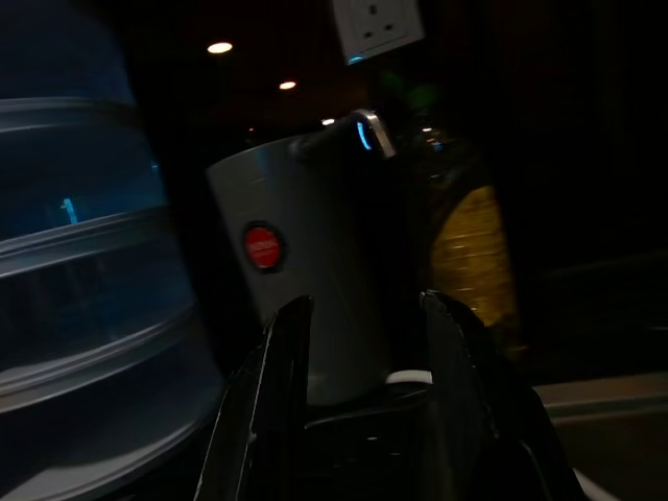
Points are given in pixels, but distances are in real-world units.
Distance (the spot at (36, 458), the spot at (246, 396)): 43 centimeters
the spot at (0, 318) range from camera: 40 centimeters
camera proximity the spot at (364, 50) vs the spot at (246, 396): the spot at (246, 396)
sensor-to-spot at (388, 62) distance: 43 centimeters
estimated 3D distance, the spot at (364, 50) to the spot at (358, 326): 27 centimeters
